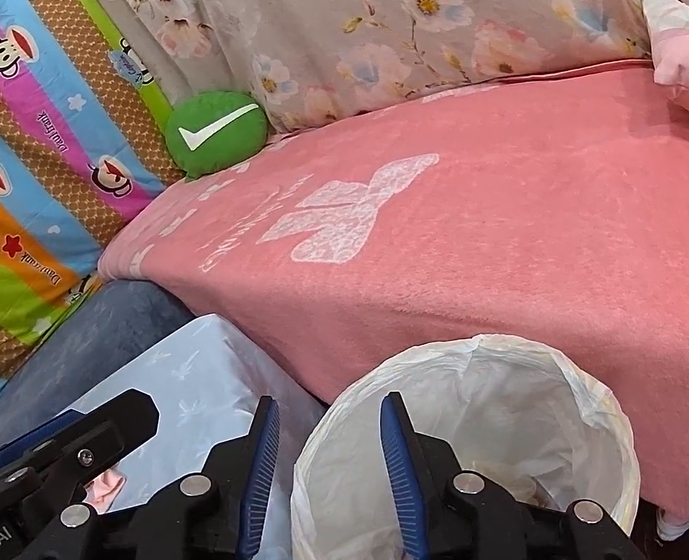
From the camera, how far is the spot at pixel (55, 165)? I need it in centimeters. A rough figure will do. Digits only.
93
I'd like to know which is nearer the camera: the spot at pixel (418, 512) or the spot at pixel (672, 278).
spot at pixel (418, 512)
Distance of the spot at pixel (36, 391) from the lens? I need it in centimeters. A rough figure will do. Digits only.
71
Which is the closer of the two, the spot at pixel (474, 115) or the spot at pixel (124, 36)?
spot at pixel (474, 115)
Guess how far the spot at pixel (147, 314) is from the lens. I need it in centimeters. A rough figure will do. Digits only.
85
